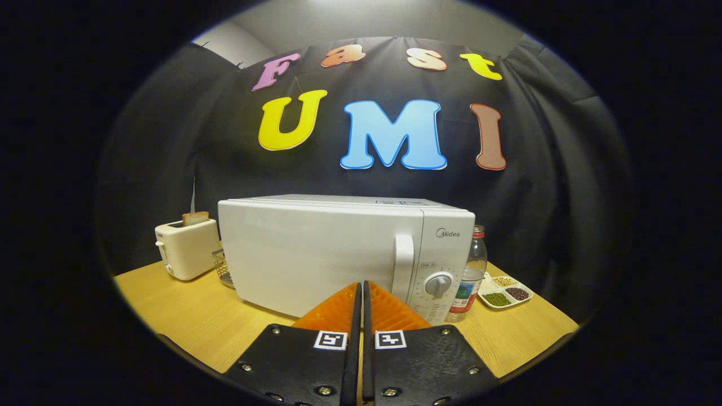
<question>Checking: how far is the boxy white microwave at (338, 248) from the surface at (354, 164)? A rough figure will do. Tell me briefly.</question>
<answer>That's roughly 43 cm.</answer>
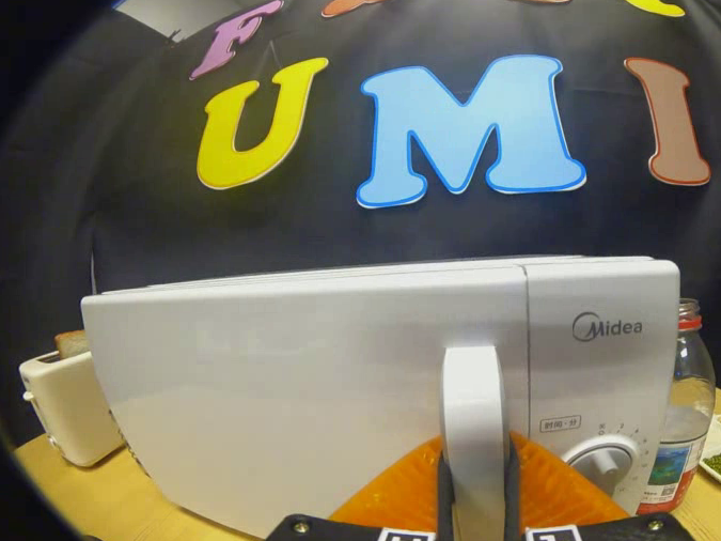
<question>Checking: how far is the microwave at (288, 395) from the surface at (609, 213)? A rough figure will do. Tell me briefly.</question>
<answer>That's roughly 49 cm.</answer>
